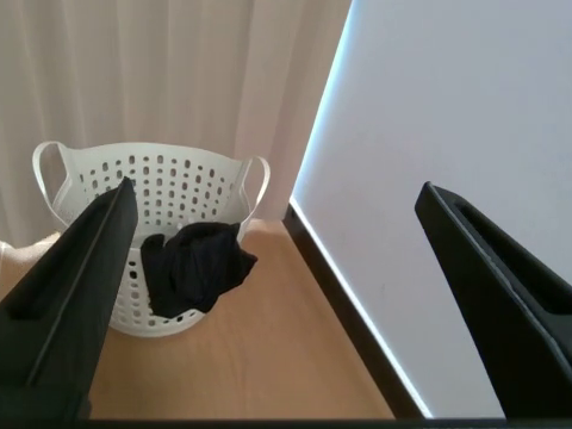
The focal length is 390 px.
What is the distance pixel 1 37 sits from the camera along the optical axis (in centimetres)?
66.5

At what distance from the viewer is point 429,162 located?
751 millimetres

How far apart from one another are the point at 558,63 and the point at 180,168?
766 mm

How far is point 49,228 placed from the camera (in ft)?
3.246

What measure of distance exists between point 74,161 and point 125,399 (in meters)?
0.516

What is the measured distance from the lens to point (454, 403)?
0.749 meters

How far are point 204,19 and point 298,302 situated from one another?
2.406 ft

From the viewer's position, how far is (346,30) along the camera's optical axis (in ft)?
3.033

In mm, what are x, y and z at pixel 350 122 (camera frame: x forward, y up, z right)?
(950, 222, 156)

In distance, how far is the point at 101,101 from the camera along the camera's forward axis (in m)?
0.812

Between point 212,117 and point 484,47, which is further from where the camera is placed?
point 212,117

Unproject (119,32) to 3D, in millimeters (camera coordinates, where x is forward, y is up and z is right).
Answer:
(747, 365, -332)

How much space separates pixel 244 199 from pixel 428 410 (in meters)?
0.583

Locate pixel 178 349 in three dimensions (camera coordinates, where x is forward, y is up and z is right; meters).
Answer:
(0.884, -0.317, -0.251)

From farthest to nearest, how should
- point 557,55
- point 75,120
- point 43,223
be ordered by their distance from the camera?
point 43,223, point 75,120, point 557,55

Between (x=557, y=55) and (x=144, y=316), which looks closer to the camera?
(x=557, y=55)

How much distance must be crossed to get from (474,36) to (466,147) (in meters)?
0.176

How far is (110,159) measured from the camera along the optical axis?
0.888 m

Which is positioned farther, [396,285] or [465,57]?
[396,285]

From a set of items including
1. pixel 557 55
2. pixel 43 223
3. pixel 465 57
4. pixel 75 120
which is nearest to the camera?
pixel 557 55

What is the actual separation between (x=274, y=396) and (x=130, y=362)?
1.081 ft

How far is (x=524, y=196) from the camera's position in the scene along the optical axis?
60.2 centimetres

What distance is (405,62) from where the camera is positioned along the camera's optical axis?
0.780 meters
